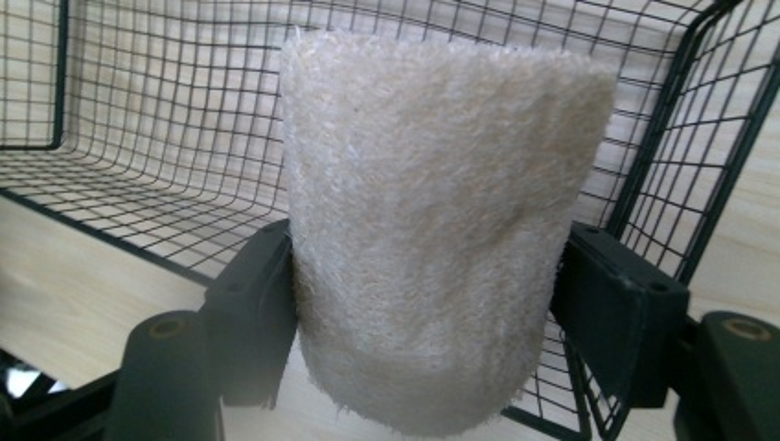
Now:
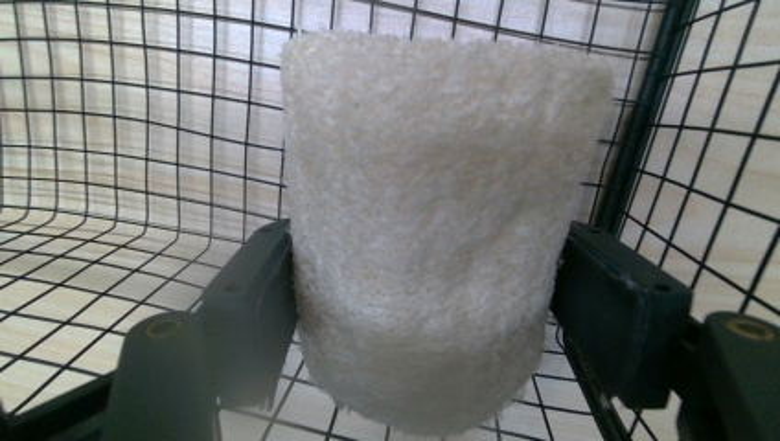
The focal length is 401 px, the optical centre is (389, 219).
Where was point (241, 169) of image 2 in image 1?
hidden
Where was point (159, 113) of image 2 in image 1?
hidden
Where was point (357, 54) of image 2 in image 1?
moved
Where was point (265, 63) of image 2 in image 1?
hidden
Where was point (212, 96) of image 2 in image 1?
hidden
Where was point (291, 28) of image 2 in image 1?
hidden
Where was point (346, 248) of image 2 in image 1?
moved
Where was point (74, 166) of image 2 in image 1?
[252, 170]
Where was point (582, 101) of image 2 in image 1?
on the gripper
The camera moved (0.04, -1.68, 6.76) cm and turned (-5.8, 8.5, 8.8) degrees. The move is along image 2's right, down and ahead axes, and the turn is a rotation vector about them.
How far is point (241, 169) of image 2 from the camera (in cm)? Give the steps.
In image 1: hidden, so can't triangulate
Depth by eye ≈ 14.3 cm
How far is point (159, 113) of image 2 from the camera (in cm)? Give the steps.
In image 1: hidden, so can't triangulate
Depth by eye ≈ 14.3 cm
